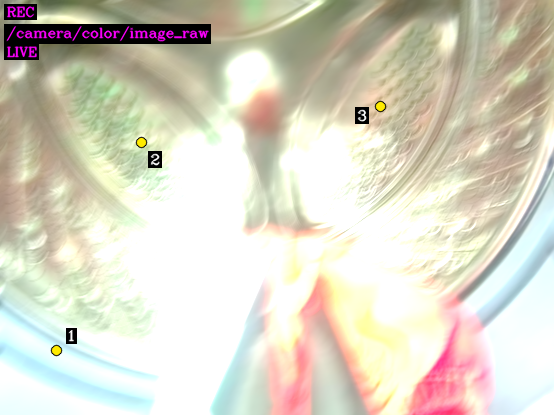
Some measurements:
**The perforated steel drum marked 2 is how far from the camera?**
445 millimetres.

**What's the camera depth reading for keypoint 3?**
452 millimetres.

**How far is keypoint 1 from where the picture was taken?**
200 millimetres.

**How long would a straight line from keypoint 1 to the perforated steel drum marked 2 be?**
299 millimetres.

